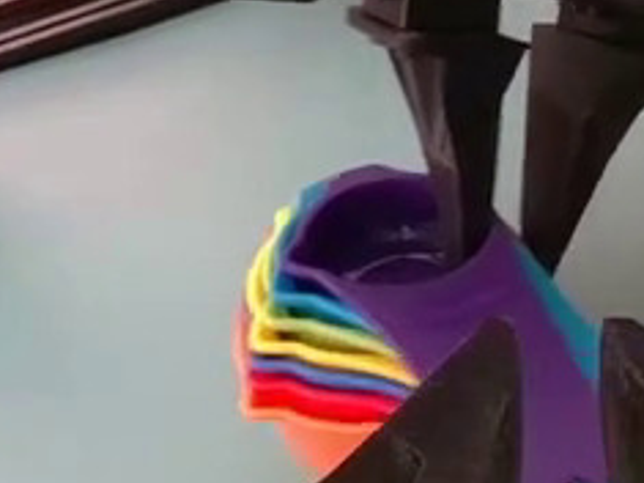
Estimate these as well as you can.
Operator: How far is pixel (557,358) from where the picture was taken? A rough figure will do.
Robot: approximately 21 centimeters
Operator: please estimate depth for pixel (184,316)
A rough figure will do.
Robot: approximately 36 centimeters
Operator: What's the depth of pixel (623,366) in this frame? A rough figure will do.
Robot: approximately 9 centimeters
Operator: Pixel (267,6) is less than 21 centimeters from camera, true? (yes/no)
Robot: no
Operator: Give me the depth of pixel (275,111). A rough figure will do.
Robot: approximately 42 centimeters
